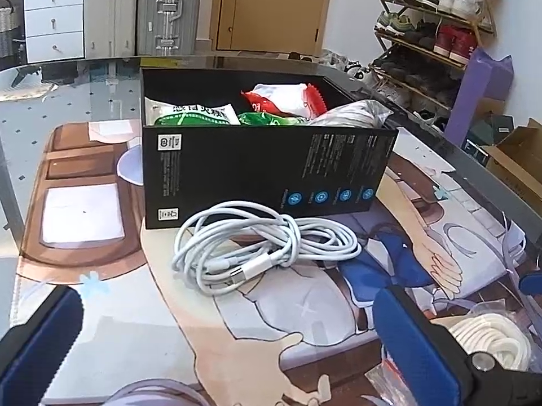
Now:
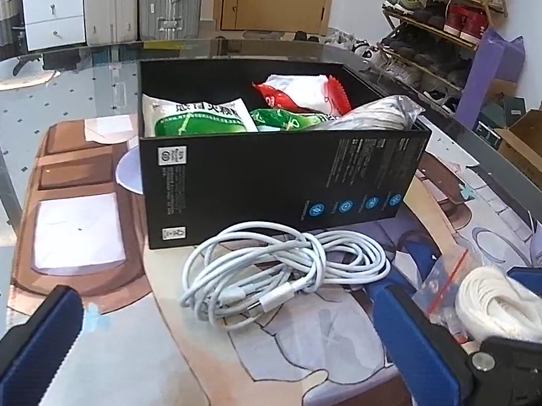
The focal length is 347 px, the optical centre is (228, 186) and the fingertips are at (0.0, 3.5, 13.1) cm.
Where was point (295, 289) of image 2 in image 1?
[273, 261]
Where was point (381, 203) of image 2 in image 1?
[354, 196]
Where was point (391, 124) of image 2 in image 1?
[360, 123]
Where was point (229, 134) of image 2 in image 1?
[218, 126]
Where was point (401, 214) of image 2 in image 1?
[375, 208]
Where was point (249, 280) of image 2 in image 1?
[233, 254]
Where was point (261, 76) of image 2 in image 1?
[249, 85]
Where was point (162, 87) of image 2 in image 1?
[161, 91]
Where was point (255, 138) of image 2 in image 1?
[239, 131]
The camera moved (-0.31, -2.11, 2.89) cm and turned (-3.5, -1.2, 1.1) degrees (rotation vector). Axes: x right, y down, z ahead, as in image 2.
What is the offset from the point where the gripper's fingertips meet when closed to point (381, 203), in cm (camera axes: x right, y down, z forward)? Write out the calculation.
Match in image 1: (354, 196)
Lens distortion: noticeable, but triangulation still works here
Corrected for the turn = (354, 196) rotated by (3.5, 1.2, -1.1) degrees = (362, 172)
Parallax in y = 172 - 203 = -31 px
Pixels from centre = 172 - 186 = -14 px
Depth = (focal length * move down - pixels from centre * move ahead) / parallax = (347 * (-2.11) - (-14) * 2.89) / (-31) = (-732.17 - (-40.46)) / (-31) = -691.71 / (-31) = 22.3 cm
Right of the camera: about 10.5 cm
Down from the camera: about 1.2 cm
Offset = (right, down, depth) - fingertips = (10.5, 1.2, 22.3) - (0.0, 3.5, 13.1) = (10.5, -2.3, 9.2) cm
Would the fingertips close on that exact spot? no
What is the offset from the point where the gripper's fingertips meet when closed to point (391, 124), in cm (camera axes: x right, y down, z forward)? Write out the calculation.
Match in image 1: (360, 123)
Lens distortion: noticeable, but triangulation still works here
Corrected for the turn = (360, 123) rotated by (3.5, 1.2, -1.1) degrees = (369, 98)
Parallax in y = 98 - 124 = -26 px
Pixels from centre = 98 - 186 = -88 px
Depth = (focal length * move down - pixels from centre * move ahead) / parallax = (347 * (-2.11) - (-88) * 2.89) / (-26) = (-732.17 - (-254.32)) / (-26) = -477.85 / (-26) = 18.4 cm
Right of the camera: about 9.4 cm
Down from the camera: about -3.6 cm
Offset = (right, down, depth) - fingertips = (9.4, -3.6, 18.4) - (0.0, 3.5, 13.1) = (9.4, -7.1, 5.3) cm
Would the fingertips close on that exact spot? no
